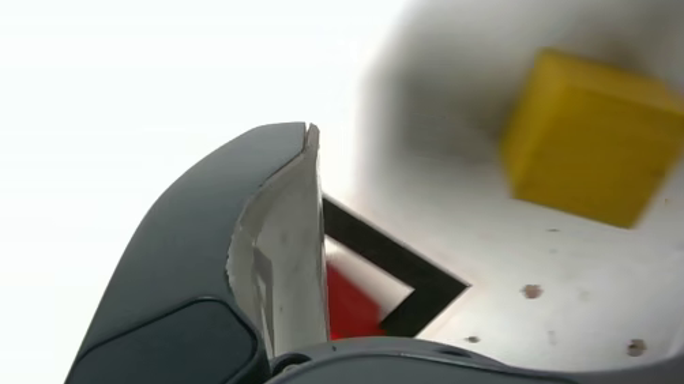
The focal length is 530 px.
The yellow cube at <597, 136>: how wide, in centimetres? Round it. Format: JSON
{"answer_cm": 5}

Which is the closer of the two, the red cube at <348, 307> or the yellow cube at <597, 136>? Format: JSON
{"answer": "yellow cube"}

